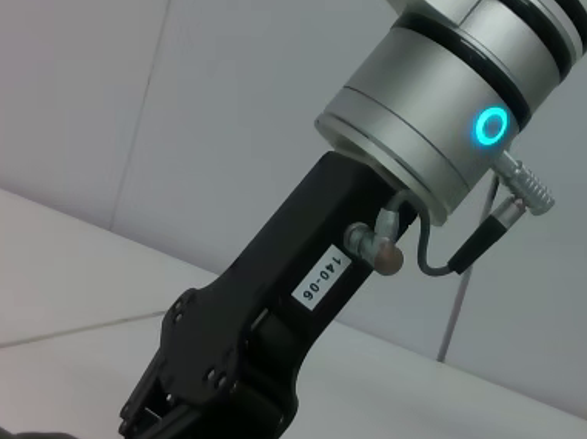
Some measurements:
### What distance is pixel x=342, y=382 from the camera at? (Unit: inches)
28.3 in from the camera.

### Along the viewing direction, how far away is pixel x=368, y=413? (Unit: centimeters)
Somewhere near 66.7 cm.

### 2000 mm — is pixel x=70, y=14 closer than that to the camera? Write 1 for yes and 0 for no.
1

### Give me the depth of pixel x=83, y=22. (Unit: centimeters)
Pixel x=83, y=22 sits about 99.5 cm away.

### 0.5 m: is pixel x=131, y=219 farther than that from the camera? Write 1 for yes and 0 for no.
1

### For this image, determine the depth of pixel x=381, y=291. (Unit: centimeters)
Roughly 88.3 cm from the viewpoint.

